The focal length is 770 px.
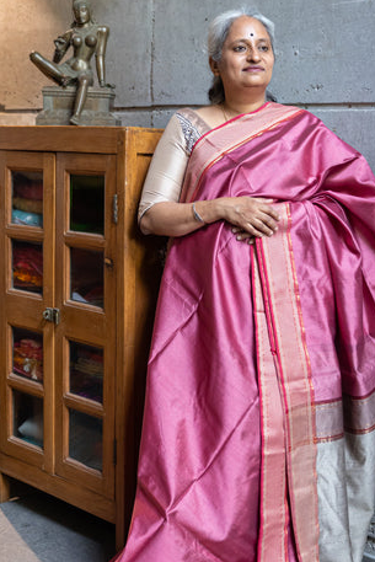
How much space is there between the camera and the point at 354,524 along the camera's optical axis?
2318mm

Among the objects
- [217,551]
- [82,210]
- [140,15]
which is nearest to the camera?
[217,551]

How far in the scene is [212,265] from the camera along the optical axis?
2.16m

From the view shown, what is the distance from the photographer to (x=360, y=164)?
222cm

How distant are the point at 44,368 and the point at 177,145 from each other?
0.97 metres

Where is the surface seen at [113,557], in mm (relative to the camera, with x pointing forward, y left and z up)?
(2492, 240, -902)

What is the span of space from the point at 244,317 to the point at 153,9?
1.52 meters

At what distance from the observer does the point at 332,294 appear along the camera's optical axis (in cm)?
223

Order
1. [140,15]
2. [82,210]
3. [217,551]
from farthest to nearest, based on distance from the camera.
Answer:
1. [140,15]
2. [82,210]
3. [217,551]

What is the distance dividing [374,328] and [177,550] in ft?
2.83

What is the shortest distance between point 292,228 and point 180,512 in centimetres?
85

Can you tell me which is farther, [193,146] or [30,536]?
[30,536]

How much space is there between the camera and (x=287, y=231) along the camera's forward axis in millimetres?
2169

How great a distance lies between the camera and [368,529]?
245cm

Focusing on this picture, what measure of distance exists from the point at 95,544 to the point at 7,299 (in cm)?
95

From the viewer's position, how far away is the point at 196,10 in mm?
2897

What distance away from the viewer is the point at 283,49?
2631mm

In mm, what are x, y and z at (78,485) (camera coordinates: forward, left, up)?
(2686, 383, -715)

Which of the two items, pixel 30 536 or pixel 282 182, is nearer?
pixel 282 182

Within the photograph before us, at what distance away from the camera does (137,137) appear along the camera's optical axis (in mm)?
2392

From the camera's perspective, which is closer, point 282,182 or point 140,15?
point 282,182

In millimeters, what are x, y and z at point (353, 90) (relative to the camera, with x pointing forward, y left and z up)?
(2467, -534, 613)

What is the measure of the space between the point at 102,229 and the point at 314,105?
83 centimetres
